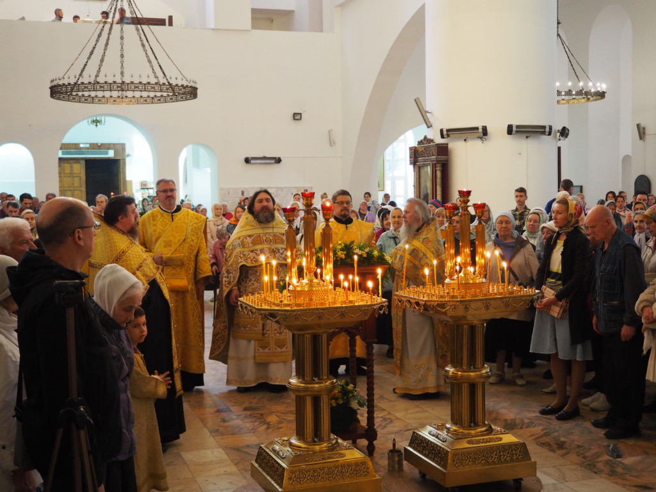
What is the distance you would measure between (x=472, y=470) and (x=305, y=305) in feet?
4.28

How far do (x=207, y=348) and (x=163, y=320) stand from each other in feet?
11.5

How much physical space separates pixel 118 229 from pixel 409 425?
2.49m

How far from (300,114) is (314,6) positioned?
360cm

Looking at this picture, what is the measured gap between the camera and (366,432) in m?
4.96

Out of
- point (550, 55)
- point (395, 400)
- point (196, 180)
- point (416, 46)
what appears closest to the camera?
point (395, 400)

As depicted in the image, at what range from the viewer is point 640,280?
5113mm

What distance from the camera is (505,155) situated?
44.5ft

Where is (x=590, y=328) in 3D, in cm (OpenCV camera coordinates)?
(193, 61, 563)

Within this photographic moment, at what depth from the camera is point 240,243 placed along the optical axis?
6.63 meters

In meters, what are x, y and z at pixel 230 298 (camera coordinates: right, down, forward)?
(-0.84, 0.46, 6.59)

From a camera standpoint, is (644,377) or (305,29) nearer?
(644,377)

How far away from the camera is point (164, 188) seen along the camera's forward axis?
6.14m

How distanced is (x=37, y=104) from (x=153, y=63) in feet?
9.37

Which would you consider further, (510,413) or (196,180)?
(196,180)

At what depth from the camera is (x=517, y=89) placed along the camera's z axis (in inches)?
525

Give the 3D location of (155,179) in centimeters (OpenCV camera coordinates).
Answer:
(-423, -165, 1883)

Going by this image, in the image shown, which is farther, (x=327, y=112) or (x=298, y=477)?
(x=327, y=112)

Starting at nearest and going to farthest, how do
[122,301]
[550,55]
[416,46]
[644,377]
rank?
[122,301]
[644,377]
[550,55]
[416,46]

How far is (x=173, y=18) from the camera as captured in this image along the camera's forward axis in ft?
72.1

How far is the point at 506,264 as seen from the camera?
430 centimetres

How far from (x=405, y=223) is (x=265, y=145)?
13.5 meters

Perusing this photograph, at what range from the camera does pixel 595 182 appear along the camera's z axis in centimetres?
2112
